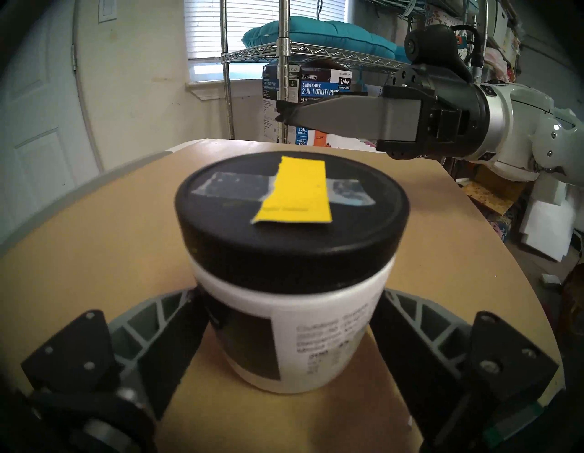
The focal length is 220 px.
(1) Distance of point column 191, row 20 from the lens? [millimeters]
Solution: It's about 730 mm away.
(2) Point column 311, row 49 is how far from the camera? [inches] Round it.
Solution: About 20 in from the camera.
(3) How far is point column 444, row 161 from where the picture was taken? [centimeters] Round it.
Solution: Depth: 133 cm.
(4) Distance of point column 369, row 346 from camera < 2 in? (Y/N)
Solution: N.
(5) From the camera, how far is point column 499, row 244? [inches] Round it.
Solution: Maybe 7 in.
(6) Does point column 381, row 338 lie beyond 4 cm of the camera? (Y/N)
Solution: Y.
